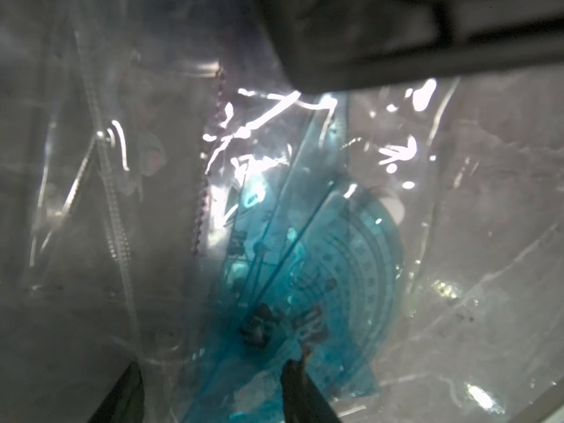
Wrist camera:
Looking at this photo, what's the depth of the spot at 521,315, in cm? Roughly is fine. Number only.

16

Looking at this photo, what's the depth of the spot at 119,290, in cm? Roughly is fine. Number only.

8

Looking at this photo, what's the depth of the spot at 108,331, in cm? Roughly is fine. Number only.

8

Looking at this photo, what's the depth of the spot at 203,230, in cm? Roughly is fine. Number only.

9

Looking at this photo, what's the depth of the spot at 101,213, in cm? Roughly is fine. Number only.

7

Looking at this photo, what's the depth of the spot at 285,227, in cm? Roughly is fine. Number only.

10

